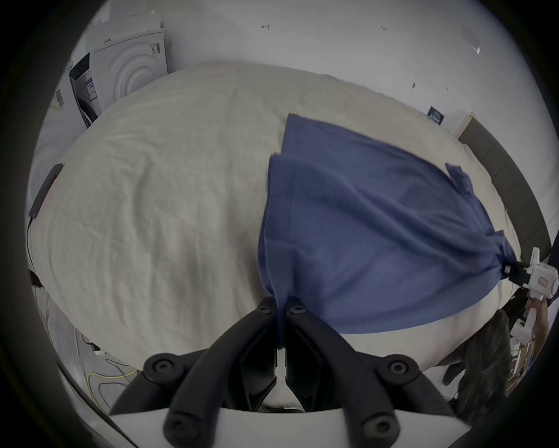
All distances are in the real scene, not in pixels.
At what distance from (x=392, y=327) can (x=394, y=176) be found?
21.6 cm

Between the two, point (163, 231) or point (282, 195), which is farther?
point (282, 195)

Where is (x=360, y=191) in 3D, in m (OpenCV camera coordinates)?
(0.097, -0.039, 0.185)

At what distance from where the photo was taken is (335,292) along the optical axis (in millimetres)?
135

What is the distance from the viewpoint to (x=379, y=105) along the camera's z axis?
449mm

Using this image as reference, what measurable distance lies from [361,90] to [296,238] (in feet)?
2.82

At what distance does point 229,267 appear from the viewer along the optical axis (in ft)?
0.42

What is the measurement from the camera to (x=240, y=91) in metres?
0.30

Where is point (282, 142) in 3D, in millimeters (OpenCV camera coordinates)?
(4, -112, 213)

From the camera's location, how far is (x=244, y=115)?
24.2 centimetres

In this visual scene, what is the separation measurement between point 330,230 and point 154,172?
216mm

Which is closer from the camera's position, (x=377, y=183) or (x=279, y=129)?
(x=377, y=183)

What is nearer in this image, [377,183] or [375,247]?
[375,247]

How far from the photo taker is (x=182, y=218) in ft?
0.46

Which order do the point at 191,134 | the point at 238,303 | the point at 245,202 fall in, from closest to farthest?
the point at 238,303, the point at 245,202, the point at 191,134

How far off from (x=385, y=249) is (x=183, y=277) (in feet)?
0.66

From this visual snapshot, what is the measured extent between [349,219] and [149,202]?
0.710ft

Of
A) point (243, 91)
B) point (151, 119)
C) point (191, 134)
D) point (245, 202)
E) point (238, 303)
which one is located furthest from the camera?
point (243, 91)

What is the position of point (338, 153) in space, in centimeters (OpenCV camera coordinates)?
(8.7, -10.4, 22.2)

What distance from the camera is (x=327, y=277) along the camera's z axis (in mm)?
138

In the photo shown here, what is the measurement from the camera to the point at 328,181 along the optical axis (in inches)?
7.14

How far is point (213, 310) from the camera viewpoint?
0.11 m

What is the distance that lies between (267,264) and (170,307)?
8.8 cm
